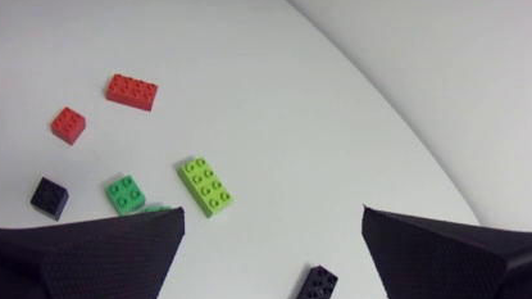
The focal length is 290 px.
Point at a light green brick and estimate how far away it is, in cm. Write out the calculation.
Location: (213, 198)
Edge pixels: (188, 162), (221, 210)
Apparent size = √((221 - 188)² + (210 - 162)²) = 58 px
Real size ≈ 6.4 cm
Distance = focal length · real size / apparent size = 290 · 6.4 / 58 = 32.0 cm
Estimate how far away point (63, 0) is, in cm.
37.2
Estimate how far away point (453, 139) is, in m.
0.610
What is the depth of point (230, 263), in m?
0.293
